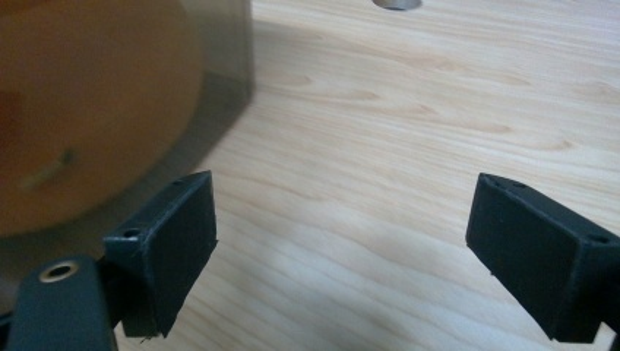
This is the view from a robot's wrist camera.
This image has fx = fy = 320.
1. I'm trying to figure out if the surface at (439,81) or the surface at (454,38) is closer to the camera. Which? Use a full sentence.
Of the surface at (439,81) and the surface at (454,38), the shallower in depth is the surface at (439,81).
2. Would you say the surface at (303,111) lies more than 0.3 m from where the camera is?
Nope
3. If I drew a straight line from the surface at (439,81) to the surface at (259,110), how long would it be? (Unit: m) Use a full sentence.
The surface at (259,110) lies at a distance from the surface at (439,81) of about 0.13 m.
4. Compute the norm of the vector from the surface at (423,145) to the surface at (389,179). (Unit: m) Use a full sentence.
The direct distance between the surface at (423,145) and the surface at (389,179) works out to 0.03 m.
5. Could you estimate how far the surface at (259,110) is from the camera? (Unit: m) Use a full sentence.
The image puts the surface at (259,110) at a depth of 0.21 m.
